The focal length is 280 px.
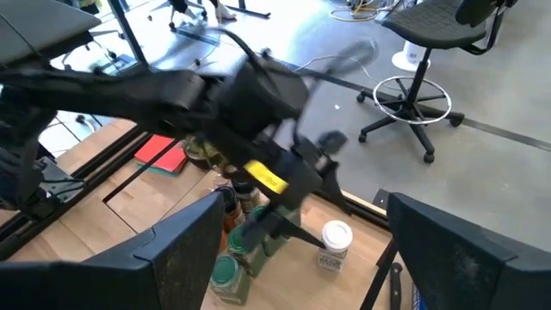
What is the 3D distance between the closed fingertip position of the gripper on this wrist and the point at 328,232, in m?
0.324

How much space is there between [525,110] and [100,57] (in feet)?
11.472

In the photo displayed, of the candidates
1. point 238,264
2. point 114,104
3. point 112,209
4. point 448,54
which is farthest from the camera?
point 448,54

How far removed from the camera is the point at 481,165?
1.605m

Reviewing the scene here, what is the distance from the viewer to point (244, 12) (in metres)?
3.185

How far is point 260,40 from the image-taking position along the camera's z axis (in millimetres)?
2746

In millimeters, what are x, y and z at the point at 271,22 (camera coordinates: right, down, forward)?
(-100, -1420, 2976)

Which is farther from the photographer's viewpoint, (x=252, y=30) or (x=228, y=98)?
(x=252, y=30)

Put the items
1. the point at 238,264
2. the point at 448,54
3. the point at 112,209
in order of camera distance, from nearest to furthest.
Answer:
the point at 238,264, the point at 112,209, the point at 448,54

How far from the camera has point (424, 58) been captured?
153.0 cm

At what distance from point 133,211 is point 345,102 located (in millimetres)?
1686

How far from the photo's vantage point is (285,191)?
0.962 feet

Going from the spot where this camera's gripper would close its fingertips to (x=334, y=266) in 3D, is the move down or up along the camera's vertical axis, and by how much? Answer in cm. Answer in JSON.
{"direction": "down", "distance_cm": 16.5}

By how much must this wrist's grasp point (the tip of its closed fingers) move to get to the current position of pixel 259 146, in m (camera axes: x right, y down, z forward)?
(-0.035, -0.028, 0.208)

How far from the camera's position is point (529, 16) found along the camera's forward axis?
2.642m

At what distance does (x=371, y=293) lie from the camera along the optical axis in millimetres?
461

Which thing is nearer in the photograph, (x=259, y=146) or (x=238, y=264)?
(x=259, y=146)

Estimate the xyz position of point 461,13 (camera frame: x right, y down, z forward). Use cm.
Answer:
(70.9, -56.0, 108.8)

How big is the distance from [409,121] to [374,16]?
68.90 inches

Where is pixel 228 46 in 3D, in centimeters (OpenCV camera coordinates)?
(-51.4, -106.4, 272.7)

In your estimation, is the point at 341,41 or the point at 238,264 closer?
the point at 238,264

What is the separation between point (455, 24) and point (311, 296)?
1447mm

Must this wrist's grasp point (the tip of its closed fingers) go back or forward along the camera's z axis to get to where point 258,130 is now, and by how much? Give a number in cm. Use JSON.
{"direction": "forward", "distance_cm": 18.7}

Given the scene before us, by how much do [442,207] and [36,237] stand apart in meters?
1.623

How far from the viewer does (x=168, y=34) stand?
3.009m

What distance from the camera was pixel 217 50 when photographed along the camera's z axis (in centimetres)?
269.9

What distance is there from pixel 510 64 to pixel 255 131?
2.744 meters
